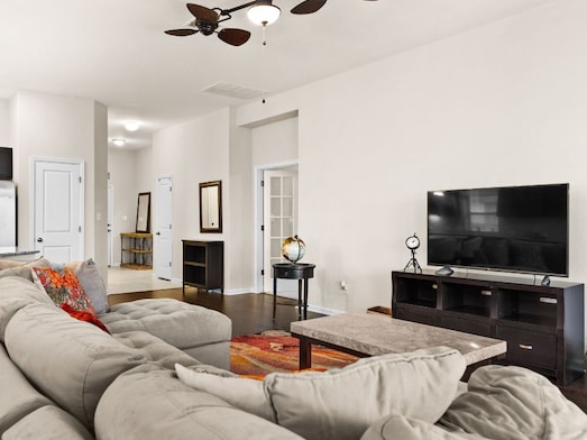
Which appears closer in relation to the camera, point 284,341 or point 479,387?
point 479,387

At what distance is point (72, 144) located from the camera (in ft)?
21.5

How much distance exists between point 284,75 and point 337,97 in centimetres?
70

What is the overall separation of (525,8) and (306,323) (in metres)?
3.18

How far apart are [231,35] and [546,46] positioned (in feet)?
8.41

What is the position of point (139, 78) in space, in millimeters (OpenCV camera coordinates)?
(-1909, -1761, 5738)

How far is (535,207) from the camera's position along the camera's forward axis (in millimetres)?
3743

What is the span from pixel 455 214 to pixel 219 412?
3855mm

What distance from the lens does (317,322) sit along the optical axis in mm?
3173

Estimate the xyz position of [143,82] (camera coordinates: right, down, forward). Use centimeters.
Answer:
(-193, -176, 593)

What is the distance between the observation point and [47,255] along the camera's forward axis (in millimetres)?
6396

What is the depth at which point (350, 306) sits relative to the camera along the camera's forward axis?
556 centimetres

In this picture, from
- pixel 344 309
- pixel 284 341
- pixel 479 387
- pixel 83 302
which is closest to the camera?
pixel 479 387

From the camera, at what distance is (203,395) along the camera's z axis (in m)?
0.87

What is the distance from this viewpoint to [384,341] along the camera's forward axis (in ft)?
8.90

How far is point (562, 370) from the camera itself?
339cm

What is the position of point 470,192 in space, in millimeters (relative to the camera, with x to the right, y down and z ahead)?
(1544, -240, 4178)

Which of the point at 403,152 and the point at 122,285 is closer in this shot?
the point at 403,152

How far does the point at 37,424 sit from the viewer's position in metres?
0.92

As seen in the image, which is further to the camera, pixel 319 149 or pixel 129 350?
pixel 319 149

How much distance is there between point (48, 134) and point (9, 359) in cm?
585

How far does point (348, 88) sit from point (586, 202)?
112 inches

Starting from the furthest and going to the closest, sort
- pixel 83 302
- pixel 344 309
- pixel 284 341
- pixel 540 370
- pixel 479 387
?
pixel 344 309 → pixel 284 341 → pixel 540 370 → pixel 83 302 → pixel 479 387
